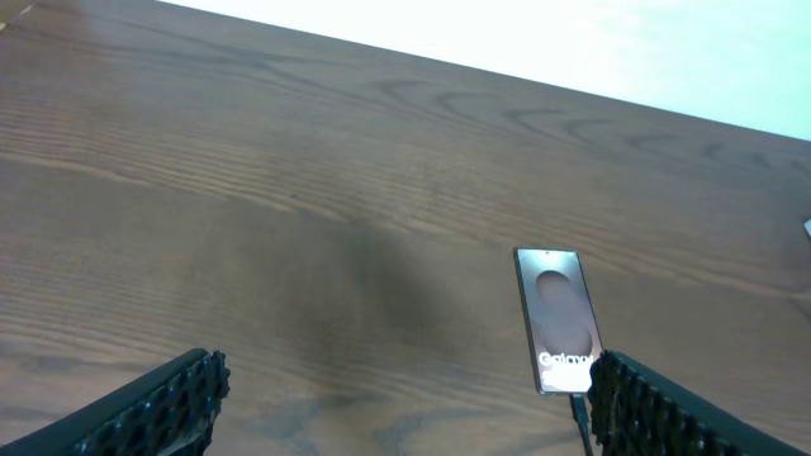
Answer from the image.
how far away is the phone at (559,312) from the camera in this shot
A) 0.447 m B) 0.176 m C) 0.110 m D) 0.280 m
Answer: A
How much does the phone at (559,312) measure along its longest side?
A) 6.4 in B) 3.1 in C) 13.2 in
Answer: A
